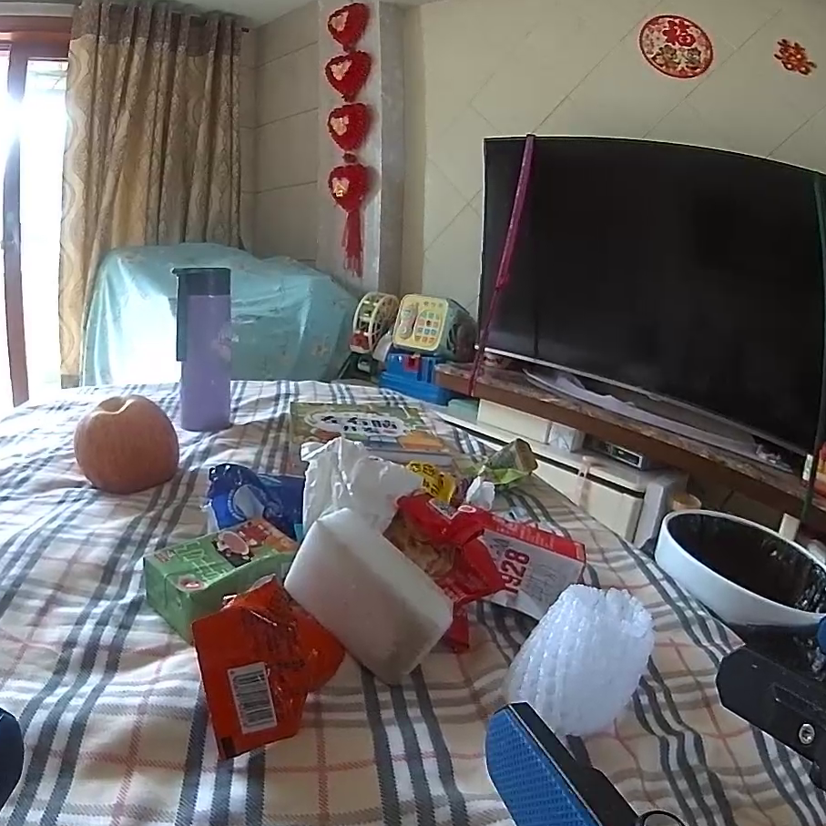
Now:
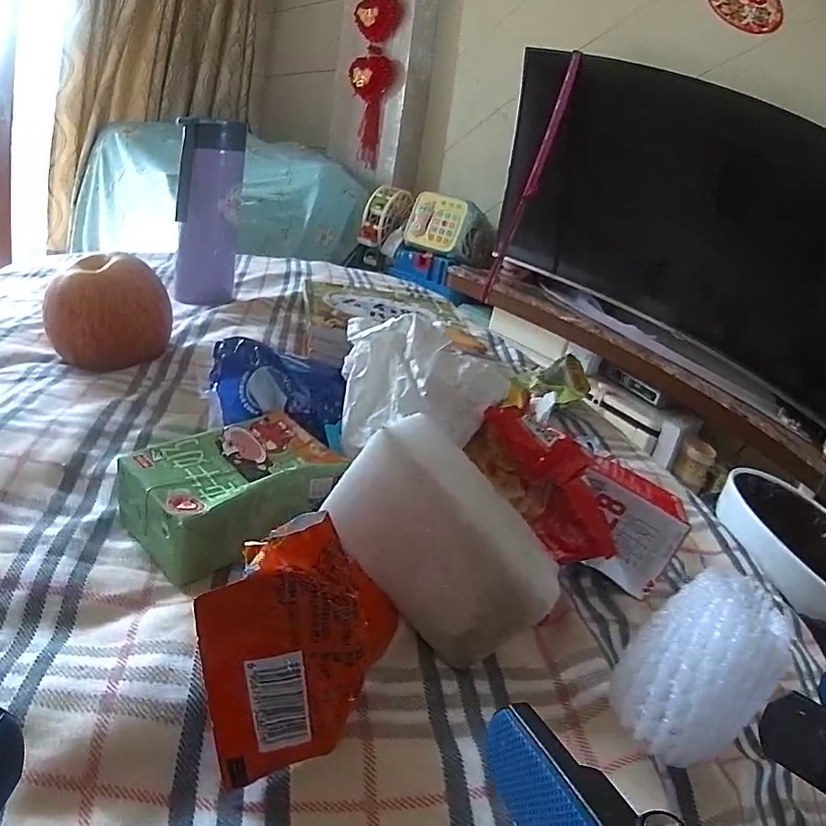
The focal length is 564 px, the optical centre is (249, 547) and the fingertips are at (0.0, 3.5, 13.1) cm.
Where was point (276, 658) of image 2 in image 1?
[247, 666]
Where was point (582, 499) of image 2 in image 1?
[477, 554]
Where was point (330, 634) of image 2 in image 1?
[280, 649]
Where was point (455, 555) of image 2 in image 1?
[373, 602]
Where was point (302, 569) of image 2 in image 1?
[259, 609]
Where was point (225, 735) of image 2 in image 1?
[218, 723]
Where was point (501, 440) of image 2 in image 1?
[414, 520]
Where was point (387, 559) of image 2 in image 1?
[329, 610]
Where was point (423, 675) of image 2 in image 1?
[364, 689]
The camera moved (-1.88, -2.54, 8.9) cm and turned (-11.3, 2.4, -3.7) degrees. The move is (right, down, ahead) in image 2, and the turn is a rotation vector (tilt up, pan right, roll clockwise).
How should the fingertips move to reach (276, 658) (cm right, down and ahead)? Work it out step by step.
Match in image 1: (247, 666)
Lens distortion: small
Corrected for the turn = (247, 666) rotated by (11.3, -2.4, 3.7) degrees = (220, 552)
Parallax in y = 552 − 658 = -106 px
Pixels from centre = 552 − 547 = 5 px
Depth = (focal length × move down − pixels from centre × move ahead) / parallax = (564 × (-2.54) − 5 × 8.9) / (-106) = (-1432.56 − 44.5) / (-106) = -1477.06 / (-106) = 13.9 cm
Right of the camera = (x − centre x) × depth / focal length = (276 − 249) × 13.9 / 564 = 0.7 cm
Down from the camera = (y − centre y) × depth / focal length = (658 − 547) × 13.9 / 564 = 2.7 cm
From the fingertips = (right, down, depth) − fingertips = (0.7, 2.7, 13.9) − (0.0, 3.5, 13.1) = (0.7, -0.8, 0.8) cm
Would the fingertips close on that exact spot? maybe
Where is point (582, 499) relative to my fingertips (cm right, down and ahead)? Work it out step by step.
Match in image 1: (477, 554)
Lens distortion: too large to triangulate
Depth by eye ≈ 18.3 cm
Right of the camera ≈ 12.4 cm
Down from the camera ≈ -1.8 cm
From the fingertips = (right, down, depth) − fingertips = (12.4, -1.8, 18.3) − (0.0, 3.5, 13.1) = (12.4, -5.3, 5.2) cm
Would the fingertips close on that exact spot? no
